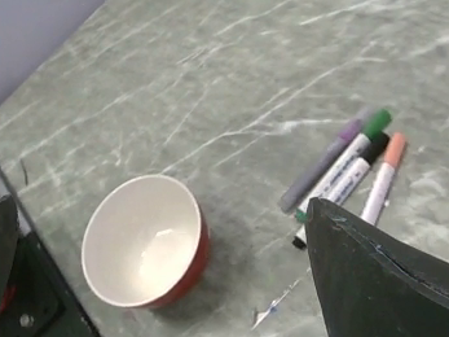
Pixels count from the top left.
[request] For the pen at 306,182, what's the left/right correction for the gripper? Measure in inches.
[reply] right: 4.7
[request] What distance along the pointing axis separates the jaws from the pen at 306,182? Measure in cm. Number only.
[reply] 18.5
